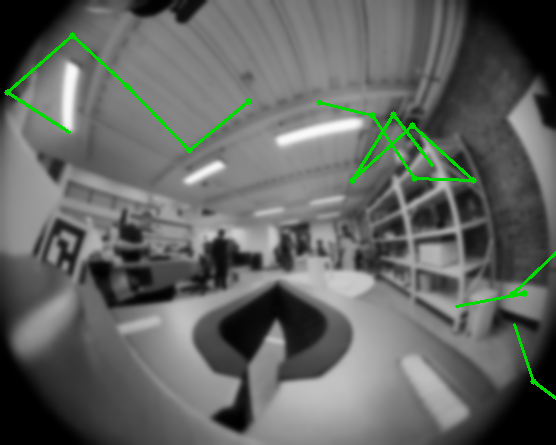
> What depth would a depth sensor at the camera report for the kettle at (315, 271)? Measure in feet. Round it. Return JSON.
{"estimate_ft": 3}
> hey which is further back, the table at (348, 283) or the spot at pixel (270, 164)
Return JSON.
{"estimate": "spot at pixel (270, 164)"}
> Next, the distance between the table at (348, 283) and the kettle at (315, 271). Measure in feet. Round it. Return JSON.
{"estimate_ft": 1}
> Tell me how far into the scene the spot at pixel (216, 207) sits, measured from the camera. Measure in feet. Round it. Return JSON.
{"estimate_ft": 17}
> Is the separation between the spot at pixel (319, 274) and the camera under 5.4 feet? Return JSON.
{"estimate": true}
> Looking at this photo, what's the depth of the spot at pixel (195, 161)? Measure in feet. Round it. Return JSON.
{"estimate_ft": 8}
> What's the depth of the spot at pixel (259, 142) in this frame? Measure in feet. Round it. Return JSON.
{"estimate_ft": 7}
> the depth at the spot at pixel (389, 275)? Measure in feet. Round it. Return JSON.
{"estimate_ft": 8}
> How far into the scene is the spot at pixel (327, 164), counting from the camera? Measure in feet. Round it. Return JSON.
{"estimate_ft": 9}
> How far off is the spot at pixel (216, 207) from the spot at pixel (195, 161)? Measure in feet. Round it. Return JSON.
{"estimate_ft": 9}
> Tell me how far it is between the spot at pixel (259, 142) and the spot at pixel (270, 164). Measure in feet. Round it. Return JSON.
{"estimate_ft": 2}
